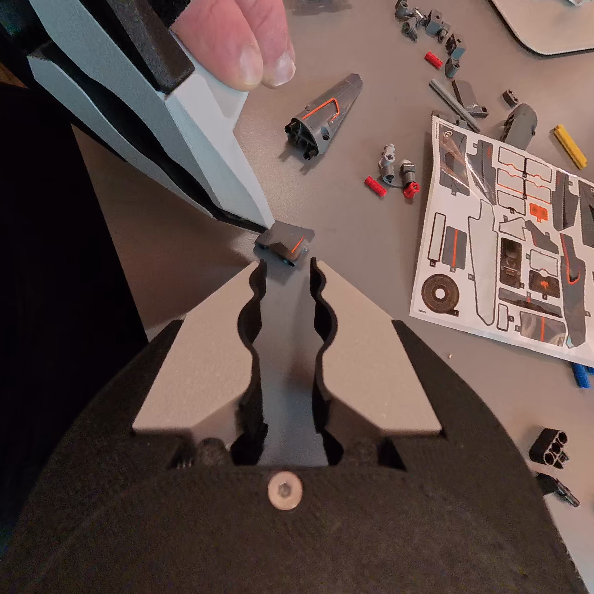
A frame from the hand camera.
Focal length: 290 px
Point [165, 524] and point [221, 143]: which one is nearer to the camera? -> point [165, 524]
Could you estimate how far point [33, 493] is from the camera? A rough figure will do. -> 2 inches
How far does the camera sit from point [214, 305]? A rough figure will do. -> 4 inches
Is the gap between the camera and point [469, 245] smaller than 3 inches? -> no
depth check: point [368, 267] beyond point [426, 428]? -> yes
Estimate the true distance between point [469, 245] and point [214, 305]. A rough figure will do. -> 7 inches
